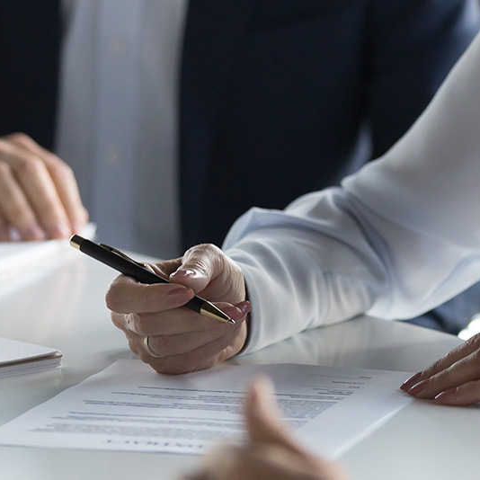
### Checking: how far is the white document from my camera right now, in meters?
0.98

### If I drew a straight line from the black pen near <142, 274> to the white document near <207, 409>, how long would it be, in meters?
0.13

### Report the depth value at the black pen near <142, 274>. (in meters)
1.07

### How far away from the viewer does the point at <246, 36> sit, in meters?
1.84

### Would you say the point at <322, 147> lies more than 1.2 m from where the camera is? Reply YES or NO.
YES

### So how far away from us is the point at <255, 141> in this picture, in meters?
1.89

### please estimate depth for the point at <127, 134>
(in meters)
1.97

